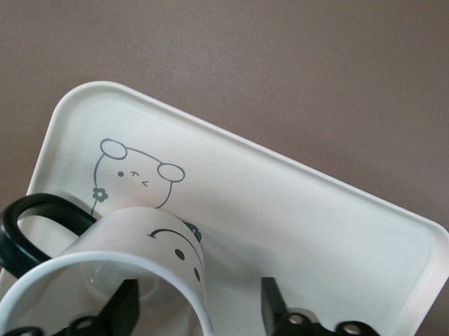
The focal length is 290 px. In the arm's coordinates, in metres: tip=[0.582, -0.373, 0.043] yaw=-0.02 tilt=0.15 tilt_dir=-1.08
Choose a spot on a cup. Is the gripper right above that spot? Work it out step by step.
Cup: pixel (142, 243)
Where the gripper would land: (200, 291)
Offset right in the picture: about -0.026 m
Offset up in the picture: about 0.039 m
Picture right, in the arm's axes = (cos(yaw), sin(yaw)) = (cos(-0.02), sin(-0.02)) = (1.000, -0.020)
Picture up, in the arm's axes = (-sin(yaw), cos(yaw)) = (0.020, 1.000)
Move = offset right * picture right + offset up * picture up = -0.026 * (1.000, -0.020) + 0.039 * (0.020, 1.000) = (-0.025, 0.040) m
New position = tip + move = (0.582, -0.373) + (-0.025, 0.040) = (0.557, -0.333) m
Length of the move = sqrt((-0.025)^2 + 0.040^2) = 0.047 m
Lined up (within 0.02 m)? 0.047 >= 0.02, so no
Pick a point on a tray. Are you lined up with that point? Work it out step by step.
Tray: pixel (347, 256)
Where the gripper would land: (200, 291)
Offset right in the picture: about 0.114 m
Offset up in the picture: about -0.010 m, after correcting for the viewing angle (in raw pixels, the point is above the landing spot)
Picture right, in the arm's axes = (cos(yaw), sin(yaw)) = (cos(-0.02), sin(-0.02)) = (1.000, -0.020)
Picture up, in the arm's axes = (-sin(yaw), cos(yaw)) = (0.020, 1.000)
Move = offset right * picture right + offset up * picture up = 0.114 * (1.000, -0.020) + (-0.010) * (0.020, 1.000) = (0.114, -0.012) m
New position = tip + move = (0.582, -0.373) + (0.114, -0.012) = (0.696, -0.385) m
Length of the move = sqrt(0.114^2 + (-0.012)^2) = 0.115 m
Lined up (within 0.02 m)? 0.115 >= 0.02, so no
